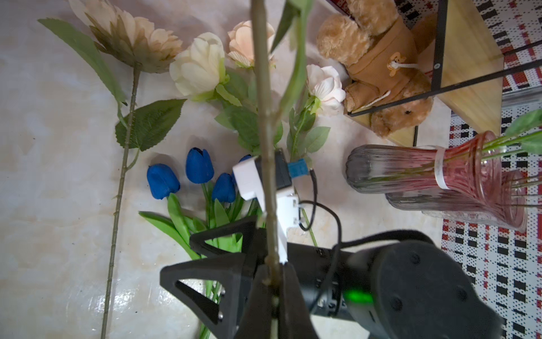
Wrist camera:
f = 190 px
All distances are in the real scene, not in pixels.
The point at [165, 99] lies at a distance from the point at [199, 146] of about 7 cm.
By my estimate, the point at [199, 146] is 28 cm from the camera.
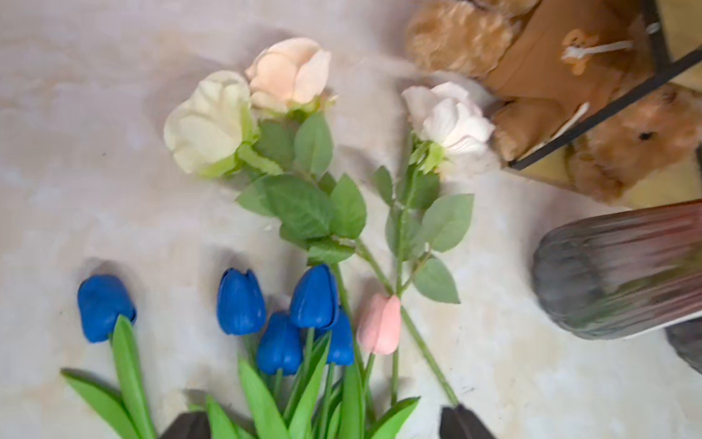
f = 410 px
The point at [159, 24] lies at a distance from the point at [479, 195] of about 35 cm.
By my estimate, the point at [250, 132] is 33 cm from the camera.
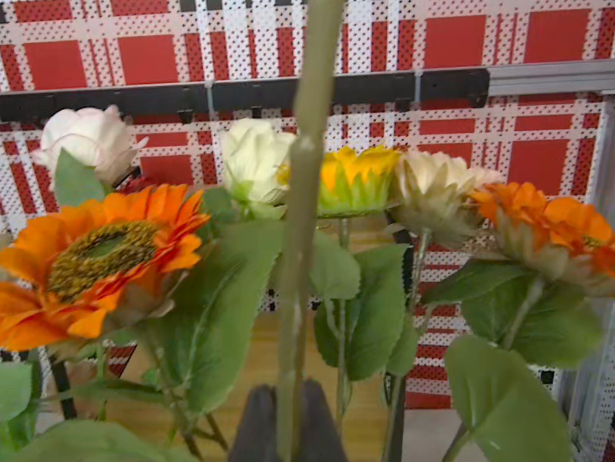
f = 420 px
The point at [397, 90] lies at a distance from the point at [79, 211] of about 37 cm.
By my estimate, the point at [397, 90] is 47 cm from the camera.
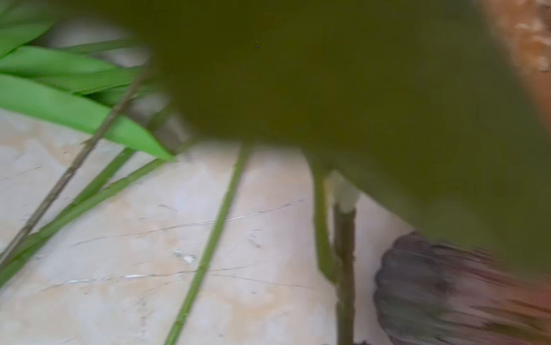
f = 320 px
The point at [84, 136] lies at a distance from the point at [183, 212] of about 7 cm.
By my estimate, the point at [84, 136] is 23 cm from the camera.
